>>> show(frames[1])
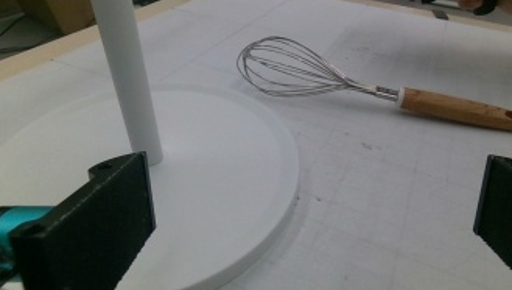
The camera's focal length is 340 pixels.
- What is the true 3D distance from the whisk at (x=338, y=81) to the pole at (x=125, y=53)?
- Going straight from the whisk at (x=338, y=81) to the pole at (x=125, y=53) covers 8.5 inches.
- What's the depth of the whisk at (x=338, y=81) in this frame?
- The whisk at (x=338, y=81) appears at a camera distance of 13.2 inches.
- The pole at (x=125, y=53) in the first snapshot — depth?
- The distance between the lens and the pole at (x=125, y=53) in the first snapshot is 7.3 inches.
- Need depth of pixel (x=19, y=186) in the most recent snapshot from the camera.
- Relative to the camera, pixel (x=19, y=186) in the most recent snapshot sits at a depth of 8.5 inches.
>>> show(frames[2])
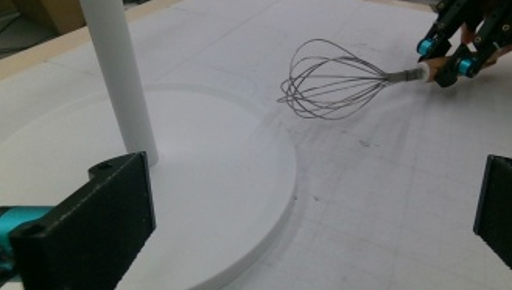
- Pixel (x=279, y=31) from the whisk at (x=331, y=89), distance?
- The straight-line distance between pixel (x=279, y=31) and the whisk at (x=331, y=89) is 6.1 inches.
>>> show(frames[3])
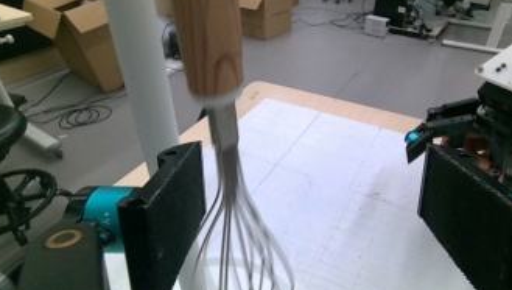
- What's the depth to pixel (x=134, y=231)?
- The depth at pixel (x=134, y=231) is 2.8 inches.
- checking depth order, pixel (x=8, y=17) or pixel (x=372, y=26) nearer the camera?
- In the depth comparison of pixel (x=8, y=17) and pixel (x=372, y=26), the closer one is pixel (x=8, y=17).
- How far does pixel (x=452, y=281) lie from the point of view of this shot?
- Pixel (x=452, y=281) sits 14.6 inches from the camera.
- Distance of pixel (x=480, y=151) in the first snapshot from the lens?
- Pixel (x=480, y=151) in the first snapshot lies at roughly 10.5 inches from the camera.
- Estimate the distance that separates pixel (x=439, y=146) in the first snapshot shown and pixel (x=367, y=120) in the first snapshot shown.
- The actual distance between pixel (x=439, y=146) in the first snapshot shown and pixel (x=367, y=120) in the first snapshot shown is close to 2.5 inches.
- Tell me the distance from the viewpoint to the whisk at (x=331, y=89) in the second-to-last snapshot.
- Relative to the camera, the whisk at (x=331, y=89) in the second-to-last snapshot sits at a depth of 13.2 inches.
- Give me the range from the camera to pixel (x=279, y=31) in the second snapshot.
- The estimated depth of pixel (x=279, y=31) in the second snapshot from the camera is 17.7 inches.
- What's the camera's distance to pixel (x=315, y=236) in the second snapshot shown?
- From where the picture was taken, pixel (x=315, y=236) in the second snapshot shown is about 7.8 inches away.
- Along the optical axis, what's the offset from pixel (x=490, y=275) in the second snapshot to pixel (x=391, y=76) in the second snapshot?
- The extra depth of pixel (x=391, y=76) in the second snapshot over pixel (x=490, y=275) in the second snapshot is 5.4 inches.
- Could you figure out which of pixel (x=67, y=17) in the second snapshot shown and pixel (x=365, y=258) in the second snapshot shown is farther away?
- Looking at pixel (x=67, y=17) in the second snapshot shown and pixel (x=365, y=258) in the second snapshot shown, the one further back is pixel (x=67, y=17) in the second snapshot shown.
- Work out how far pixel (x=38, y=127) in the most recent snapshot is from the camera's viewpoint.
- Pixel (x=38, y=127) in the most recent snapshot is at a depth of 72.6 inches.
